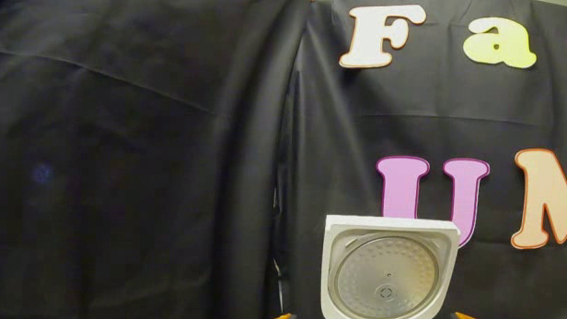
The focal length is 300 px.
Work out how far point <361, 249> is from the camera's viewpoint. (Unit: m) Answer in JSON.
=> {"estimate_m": 0.441}
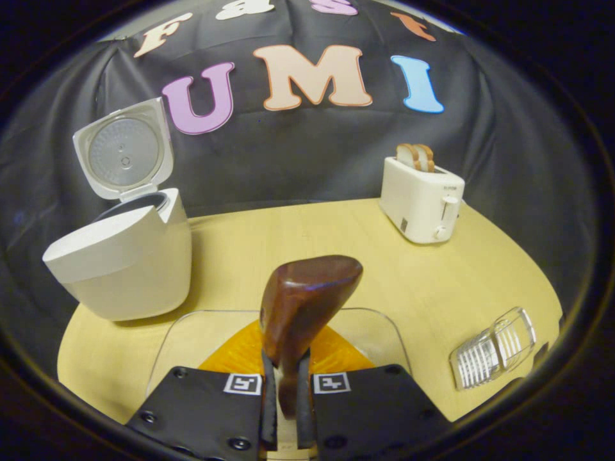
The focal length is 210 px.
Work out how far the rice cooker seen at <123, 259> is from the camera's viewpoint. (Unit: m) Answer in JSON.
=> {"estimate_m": 0.150}
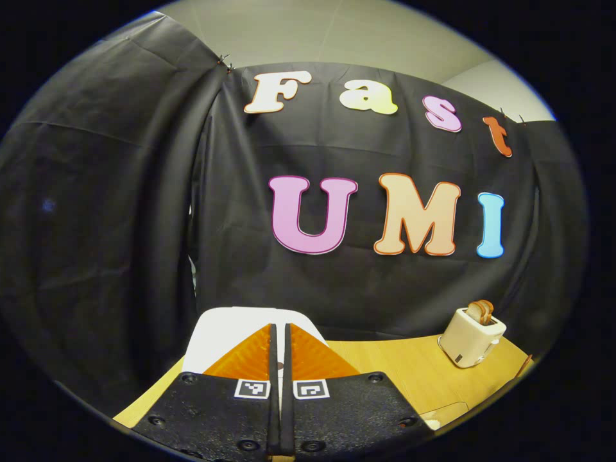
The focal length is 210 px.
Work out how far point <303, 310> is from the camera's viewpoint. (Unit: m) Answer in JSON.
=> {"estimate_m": 0.744}
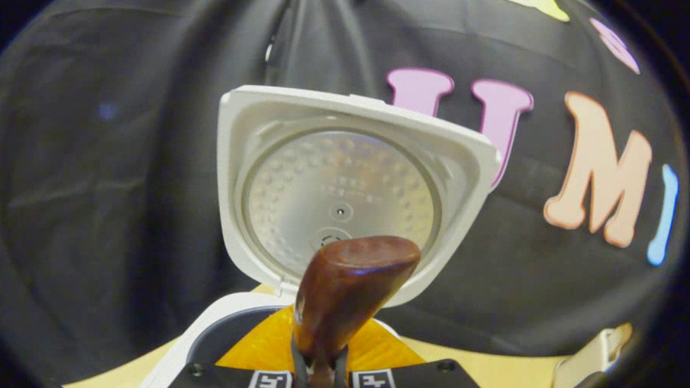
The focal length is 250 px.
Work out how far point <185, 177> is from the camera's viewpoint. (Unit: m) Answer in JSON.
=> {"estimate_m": 0.424}
